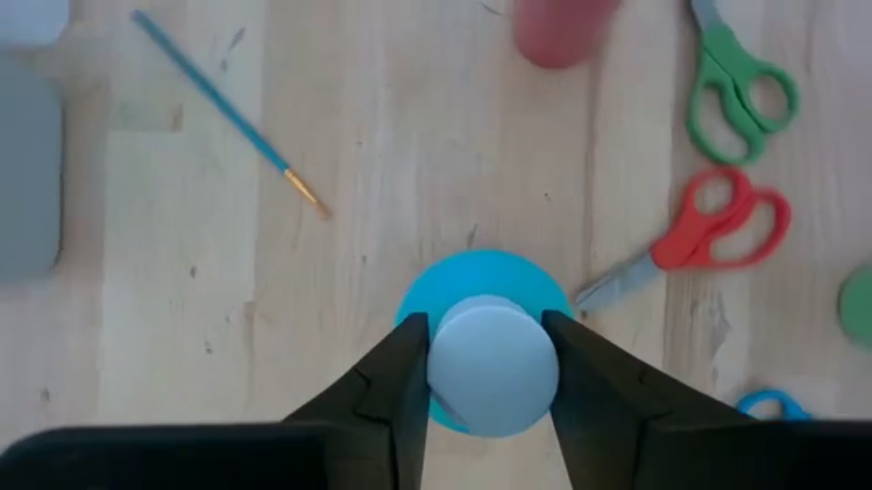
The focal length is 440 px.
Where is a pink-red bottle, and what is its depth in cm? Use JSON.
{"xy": [562, 26], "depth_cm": 20.5}
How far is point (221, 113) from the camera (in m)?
0.257
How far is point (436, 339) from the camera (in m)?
0.090
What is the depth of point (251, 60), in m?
0.256
